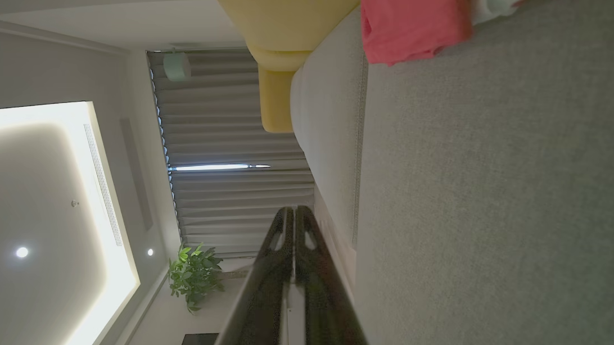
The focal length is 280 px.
Depth reading at the point at 176,91 (m)? Tell me briefly. Answer: Seen from the camera, the point at 176,91 lies at a depth of 3.49 m.
is the point at 374,260 more distant from the lens than the point at 172,40
Return a boolean. Answer: false
does the point at 158,308 exceed 2.2 m in distance from the camera
Return a boolean. Answer: true
